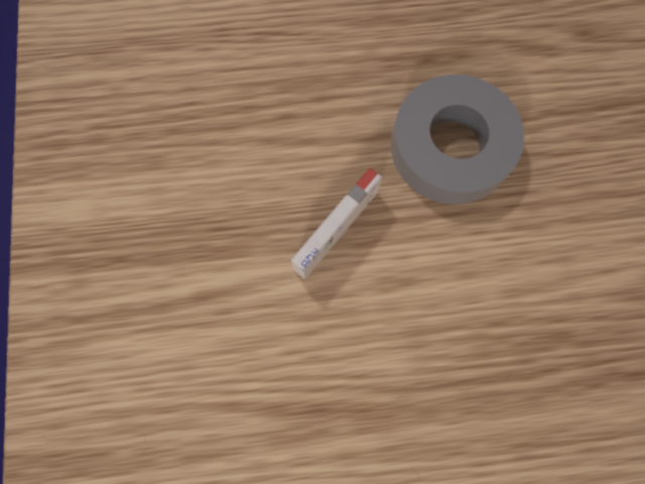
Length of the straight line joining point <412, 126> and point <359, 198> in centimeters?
5.3 cm

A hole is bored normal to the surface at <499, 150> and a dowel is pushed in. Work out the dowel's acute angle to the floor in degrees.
90°

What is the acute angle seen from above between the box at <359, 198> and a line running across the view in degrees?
51°

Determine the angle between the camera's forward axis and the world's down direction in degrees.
15°

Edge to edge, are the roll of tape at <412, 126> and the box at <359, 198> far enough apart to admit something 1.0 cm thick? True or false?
True

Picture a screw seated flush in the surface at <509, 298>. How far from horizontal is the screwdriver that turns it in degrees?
90°

